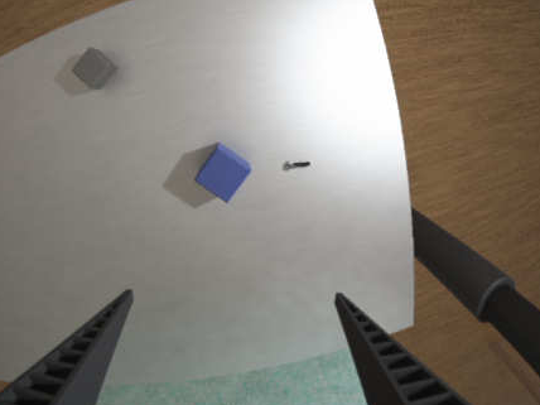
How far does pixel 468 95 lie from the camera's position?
1.21 m

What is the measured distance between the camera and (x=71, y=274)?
0.40 meters

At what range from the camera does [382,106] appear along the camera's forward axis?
371 millimetres

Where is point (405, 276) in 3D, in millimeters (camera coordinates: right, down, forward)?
(193, 107, 447)

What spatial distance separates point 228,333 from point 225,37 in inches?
14.94

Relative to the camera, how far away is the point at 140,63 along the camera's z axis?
32.8cm

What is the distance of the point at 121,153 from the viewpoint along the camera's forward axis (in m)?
0.36

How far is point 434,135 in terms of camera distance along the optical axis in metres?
1.24

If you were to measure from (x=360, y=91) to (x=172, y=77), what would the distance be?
212mm

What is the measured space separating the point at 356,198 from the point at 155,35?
300mm

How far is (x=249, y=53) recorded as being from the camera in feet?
1.11

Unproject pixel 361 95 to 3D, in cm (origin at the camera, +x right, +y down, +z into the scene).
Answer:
(10.7, -12.1, 36.5)

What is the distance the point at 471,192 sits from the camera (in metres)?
1.34
